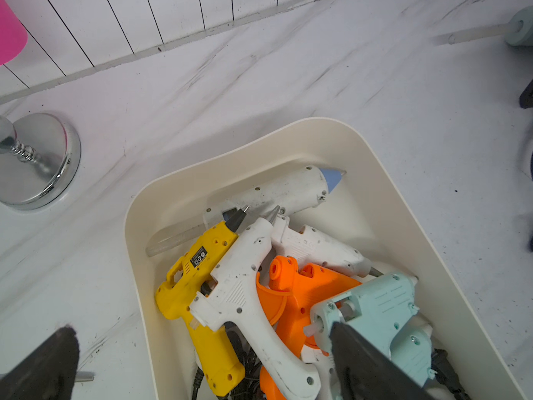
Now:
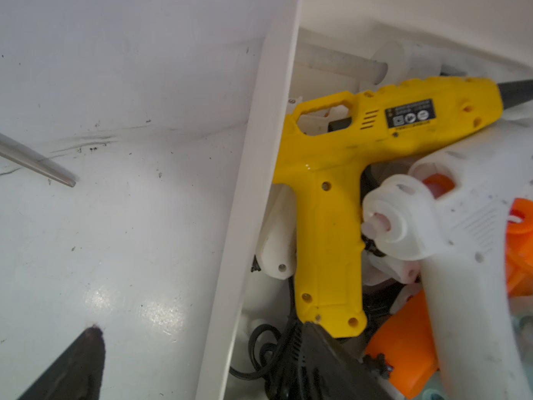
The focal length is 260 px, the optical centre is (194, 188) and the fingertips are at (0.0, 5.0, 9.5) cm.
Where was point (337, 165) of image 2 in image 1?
[186, 296]
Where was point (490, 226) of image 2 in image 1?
[241, 291]
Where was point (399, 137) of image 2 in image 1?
[200, 269]
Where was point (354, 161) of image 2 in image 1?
[191, 290]
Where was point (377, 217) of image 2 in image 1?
[194, 318]
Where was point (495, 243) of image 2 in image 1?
[246, 298]
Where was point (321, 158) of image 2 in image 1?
[178, 297]
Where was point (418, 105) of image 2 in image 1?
[199, 251]
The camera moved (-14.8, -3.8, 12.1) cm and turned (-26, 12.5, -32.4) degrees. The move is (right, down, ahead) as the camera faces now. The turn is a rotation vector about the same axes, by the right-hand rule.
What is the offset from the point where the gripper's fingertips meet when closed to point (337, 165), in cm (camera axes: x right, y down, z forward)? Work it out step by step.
Match in image 1: (186, 296)
Lens distortion: small
With the camera's turn undone = (186, 296) rotated by (26, -12.5, 32.4) degrees = (109, 144)
Shift in x = 109 - 337 = -228 px
Pixels from centre = 109 - 194 = -85 px
Depth = (focal length * move right - pixels from centre * move ahead) / shift = (260 * (-14.8) - (-85) * 12.1) / (-228) = (-3848 - (-1028.5)) / (-228) = -2819.5 / (-228) = 12.4 cm
Right of the camera = (x - centre x) * depth / focal length = (337 - 194) * 12.4 / 260 = 6.8 cm
Down from the camera = (y - centre y) * depth / focal length = (165 - 188) * 12.4 / 260 = -1.1 cm
Offset = (right, down, depth) - fingertips = (6.8, -1.1, 12.4) - (0.0, 5.0, 9.5) = (6.8, -6.1, 2.9) cm
Between the fingers? no
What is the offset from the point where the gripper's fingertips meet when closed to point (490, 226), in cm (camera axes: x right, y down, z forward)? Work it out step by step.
Match in image 1: (241, 291)
Lens distortion: small
With the camera's turn undone = (241, 291) rotated by (26, -12.5, 32.4) degrees = (158, 166)
Shift in x = 158 - 490 = -332 px
Pixels from centre = 158 - 194 = -36 px
Depth = (focal length * move right - pixels from centre * move ahead) / shift = (260 * (-14.8) - (-36) * 12.1) / (-332) = (-3848 - (-435.6)) / (-332) = -3412.4 / (-332) = 10.3 cm
Right of the camera = (x - centre x) * depth / focal length = (490 - 194) * 10.3 / 260 = 11.7 cm
Down from the camera = (y - centre y) * depth / focal length = (226 - 188) * 10.3 / 260 = 1.5 cm
Offset = (right, down, depth) - fingertips = (11.7, 1.5, 10.3) - (0.0, 5.0, 9.5) = (11.7, -3.5, 0.8) cm
Between the fingers? no
